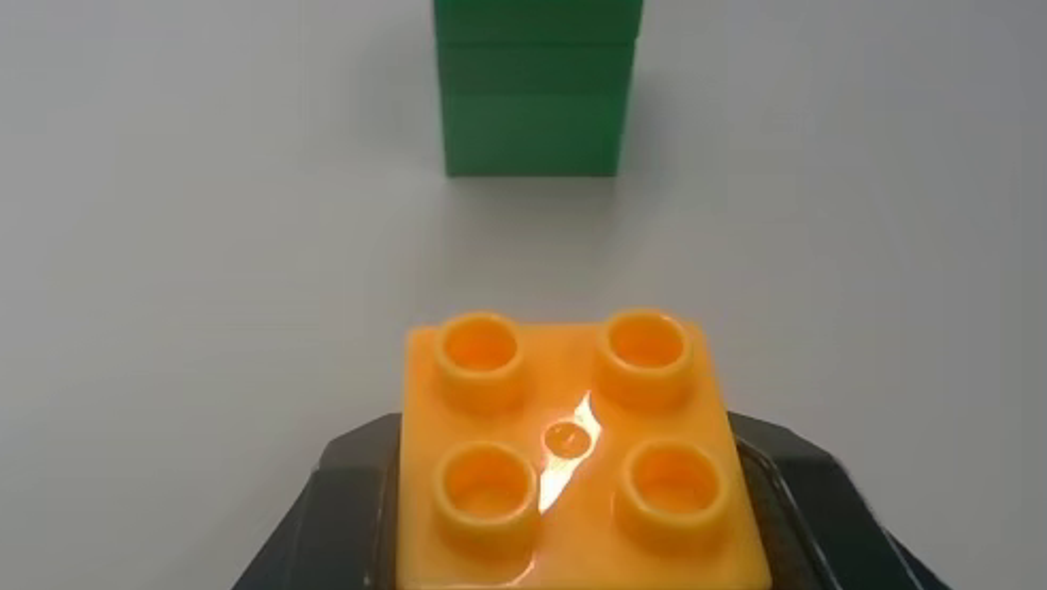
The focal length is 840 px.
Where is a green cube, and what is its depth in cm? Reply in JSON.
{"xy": [539, 15], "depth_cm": 12.8}
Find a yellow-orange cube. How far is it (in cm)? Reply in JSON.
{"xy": [579, 520], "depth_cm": 7.3}
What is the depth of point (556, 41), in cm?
13.2
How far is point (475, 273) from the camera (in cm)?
14.4
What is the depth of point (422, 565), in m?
0.071
